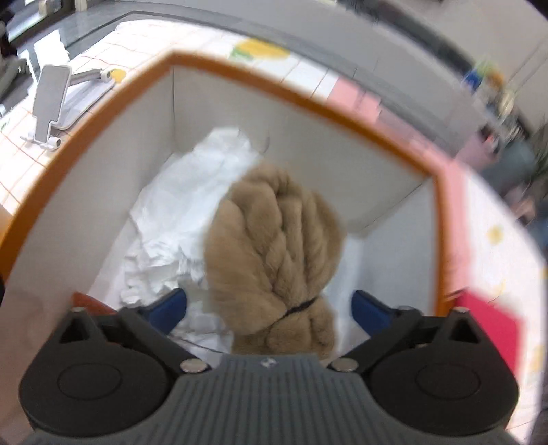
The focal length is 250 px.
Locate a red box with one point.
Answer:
[490, 329]

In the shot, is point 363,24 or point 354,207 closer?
point 354,207

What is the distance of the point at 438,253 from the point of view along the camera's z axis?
0.460ft

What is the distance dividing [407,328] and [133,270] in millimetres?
183

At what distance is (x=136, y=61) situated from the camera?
0.927 feet

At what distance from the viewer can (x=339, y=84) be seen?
36.1 centimetres

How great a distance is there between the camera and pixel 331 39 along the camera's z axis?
3.647ft

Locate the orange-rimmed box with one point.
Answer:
[291,92]

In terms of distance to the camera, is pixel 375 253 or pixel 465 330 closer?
pixel 465 330

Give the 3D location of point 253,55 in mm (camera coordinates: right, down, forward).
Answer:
(-26, -281, 342)

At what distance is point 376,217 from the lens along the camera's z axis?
0.711ft

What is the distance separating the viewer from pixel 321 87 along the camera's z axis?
13.46 inches

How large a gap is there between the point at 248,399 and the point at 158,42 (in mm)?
475

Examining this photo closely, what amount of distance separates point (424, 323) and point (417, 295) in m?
0.085

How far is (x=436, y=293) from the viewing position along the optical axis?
0.131 metres

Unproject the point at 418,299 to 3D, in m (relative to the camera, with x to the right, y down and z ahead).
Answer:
(0.097, 0.044, 0.145)

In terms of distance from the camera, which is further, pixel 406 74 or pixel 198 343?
pixel 406 74

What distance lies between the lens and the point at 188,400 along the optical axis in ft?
0.153

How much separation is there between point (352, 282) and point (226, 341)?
0.404ft
